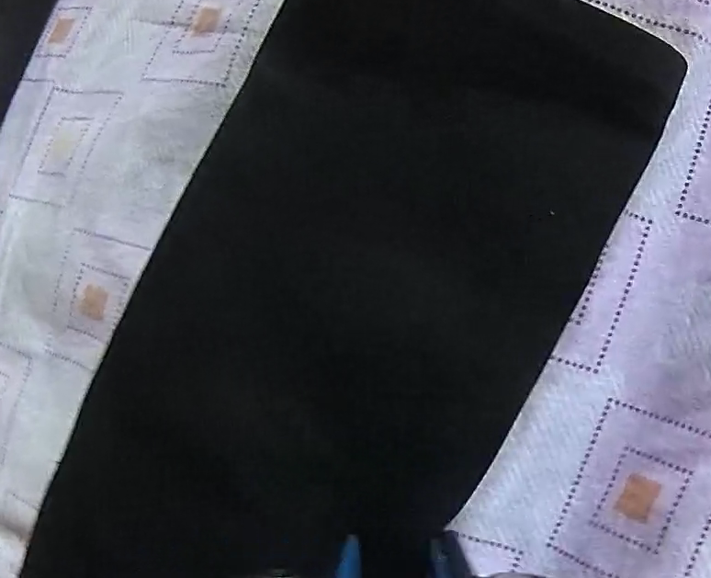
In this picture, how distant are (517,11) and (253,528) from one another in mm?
126

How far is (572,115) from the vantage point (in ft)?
0.433

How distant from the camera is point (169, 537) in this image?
0.152 m

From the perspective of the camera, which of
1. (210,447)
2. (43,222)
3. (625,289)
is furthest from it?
(43,222)

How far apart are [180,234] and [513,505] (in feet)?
0.314

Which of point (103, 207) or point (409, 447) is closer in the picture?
point (409, 447)

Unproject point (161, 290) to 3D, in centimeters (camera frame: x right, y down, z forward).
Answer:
(-4.5, 0.0, 15.7)

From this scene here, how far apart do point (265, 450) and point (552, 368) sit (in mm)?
63

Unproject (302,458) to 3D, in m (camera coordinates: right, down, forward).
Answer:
(-0.011, 0.036, 0.143)

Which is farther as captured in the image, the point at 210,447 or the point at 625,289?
the point at 210,447

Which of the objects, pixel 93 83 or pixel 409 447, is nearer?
pixel 409 447

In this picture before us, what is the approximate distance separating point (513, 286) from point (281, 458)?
6.1 centimetres

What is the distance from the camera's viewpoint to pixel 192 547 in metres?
0.150

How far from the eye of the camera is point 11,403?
6.74 inches

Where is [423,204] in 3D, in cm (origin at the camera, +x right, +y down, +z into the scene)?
(1.4, -1.7, 14.0)

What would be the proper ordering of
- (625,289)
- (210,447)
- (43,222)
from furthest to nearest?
(43,222), (210,447), (625,289)

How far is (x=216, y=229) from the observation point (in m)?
0.155

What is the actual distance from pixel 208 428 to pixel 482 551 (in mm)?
66

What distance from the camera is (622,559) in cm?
12.2

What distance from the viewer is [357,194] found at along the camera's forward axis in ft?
0.476

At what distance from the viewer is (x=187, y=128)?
161mm

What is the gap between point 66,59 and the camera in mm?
188

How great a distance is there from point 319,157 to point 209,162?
2.7 cm
